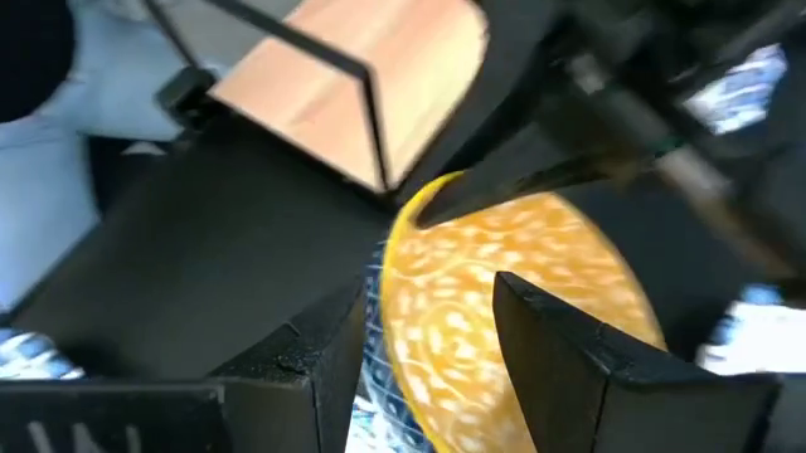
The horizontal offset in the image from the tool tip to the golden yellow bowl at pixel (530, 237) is 4.7 cm to the right.
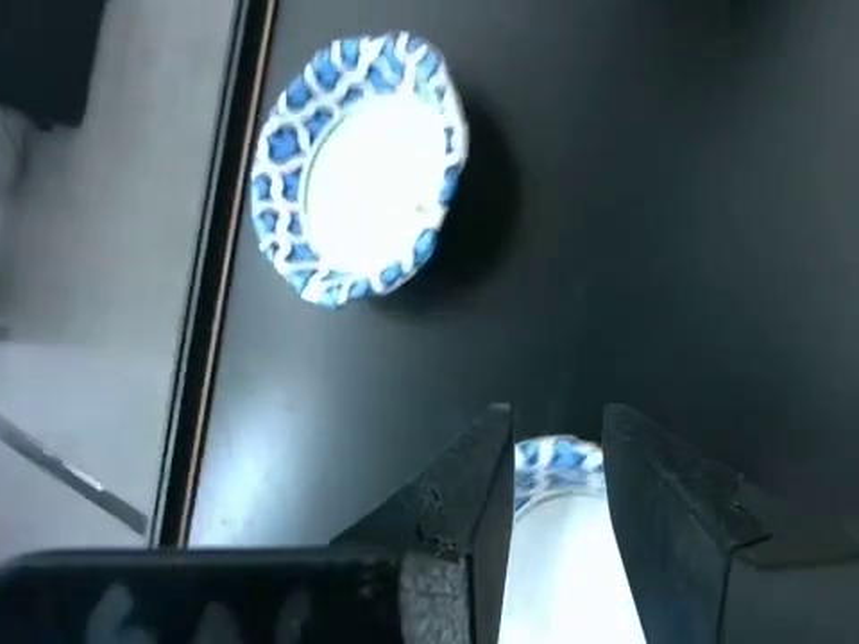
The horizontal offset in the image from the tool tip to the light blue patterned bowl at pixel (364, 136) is 11.7 cm to the left.
